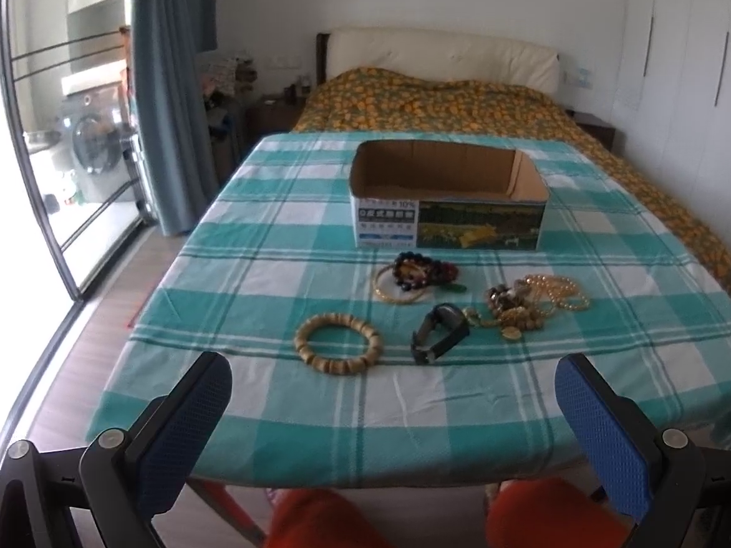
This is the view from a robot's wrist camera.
Is the dark watch under 14 cm across? True or false?
true

Is the dark watch supposed to come closer to the camera or go farther from the camera to get to the orange patterned cover at (358,98)?
farther

Down or up in the picture: which way must the orange patterned cover at (358,98) go to end up at the dark watch?
down

Seen from the camera, does the box at (418,211) have to move closer or farther to get over to the orange patterned cover at (358,98)?
farther

In this photo, which way must the orange patterned cover at (358,98) travel vertically to reach the box at (418,211): up or down?
down

